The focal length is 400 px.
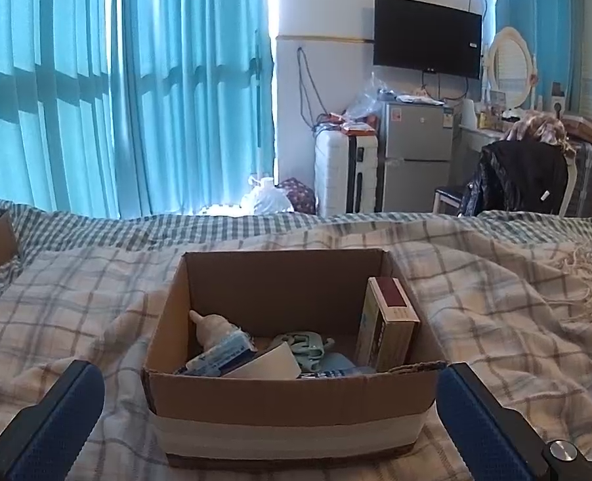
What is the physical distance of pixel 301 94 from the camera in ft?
7.450

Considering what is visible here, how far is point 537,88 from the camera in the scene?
2283mm

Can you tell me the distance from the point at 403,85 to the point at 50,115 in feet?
6.296

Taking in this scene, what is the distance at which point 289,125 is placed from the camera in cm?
233.7

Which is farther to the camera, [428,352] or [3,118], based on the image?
[3,118]

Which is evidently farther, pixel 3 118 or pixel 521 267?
pixel 3 118

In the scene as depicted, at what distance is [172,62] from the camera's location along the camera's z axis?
7.095ft

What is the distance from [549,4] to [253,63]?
215.6 centimetres

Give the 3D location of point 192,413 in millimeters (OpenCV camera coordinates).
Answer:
(-71, 120, 257)

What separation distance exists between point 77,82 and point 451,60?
6.861ft

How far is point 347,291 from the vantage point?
44.2cm

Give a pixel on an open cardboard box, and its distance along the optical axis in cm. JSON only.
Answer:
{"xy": [291, 401], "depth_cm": 25.6}

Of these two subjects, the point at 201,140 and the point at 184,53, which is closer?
the point at 184,53

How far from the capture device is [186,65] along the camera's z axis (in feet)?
7.159

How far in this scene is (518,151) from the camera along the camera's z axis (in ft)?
4.529

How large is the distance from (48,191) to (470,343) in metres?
1.461

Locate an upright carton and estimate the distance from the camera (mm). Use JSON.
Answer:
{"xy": [388, 325], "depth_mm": 317}

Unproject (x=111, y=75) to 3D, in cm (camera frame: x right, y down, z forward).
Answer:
(-105.2, -96.4, 202.6)

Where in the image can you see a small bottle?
(218, 336)

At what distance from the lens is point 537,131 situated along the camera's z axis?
1.416 meters
